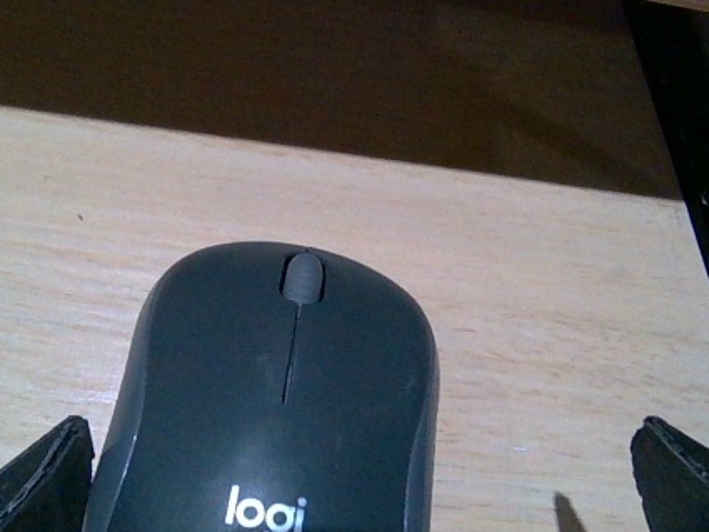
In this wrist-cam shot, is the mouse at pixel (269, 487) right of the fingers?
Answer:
No.
